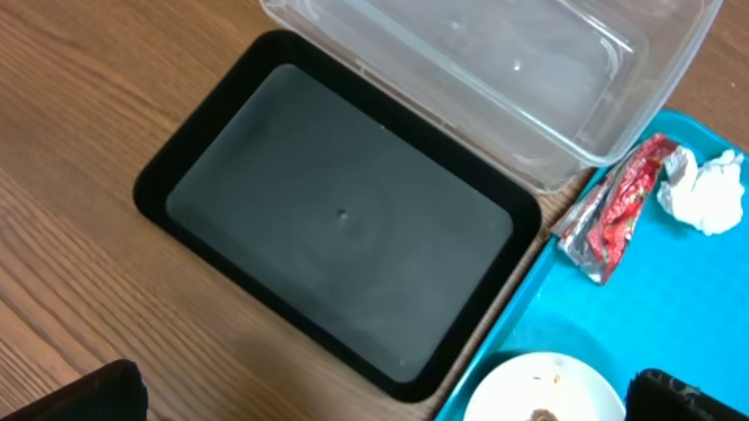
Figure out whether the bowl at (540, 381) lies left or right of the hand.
right
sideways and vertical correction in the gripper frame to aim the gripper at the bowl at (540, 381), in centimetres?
11.6 to the right, 21.3 down
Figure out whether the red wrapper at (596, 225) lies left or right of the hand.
right
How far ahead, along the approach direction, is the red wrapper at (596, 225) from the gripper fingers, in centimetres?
28.7
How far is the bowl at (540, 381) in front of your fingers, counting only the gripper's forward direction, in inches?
8.6
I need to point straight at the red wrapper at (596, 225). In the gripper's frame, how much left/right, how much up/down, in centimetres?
16.6 to the right, 11.5 down
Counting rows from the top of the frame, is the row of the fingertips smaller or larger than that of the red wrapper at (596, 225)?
larger
